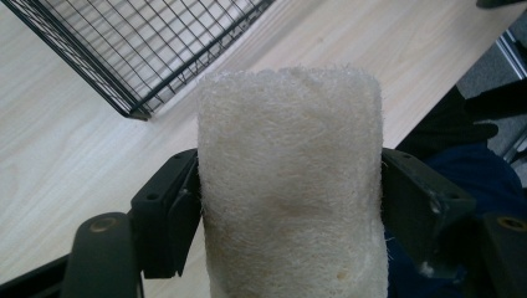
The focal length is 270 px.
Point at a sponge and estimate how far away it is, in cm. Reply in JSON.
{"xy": [290, 180], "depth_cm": 7.5}
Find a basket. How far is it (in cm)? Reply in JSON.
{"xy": [143, 50], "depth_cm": 24.7}
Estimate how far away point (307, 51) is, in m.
0.28
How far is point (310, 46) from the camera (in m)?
0.28
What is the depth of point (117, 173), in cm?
25.0
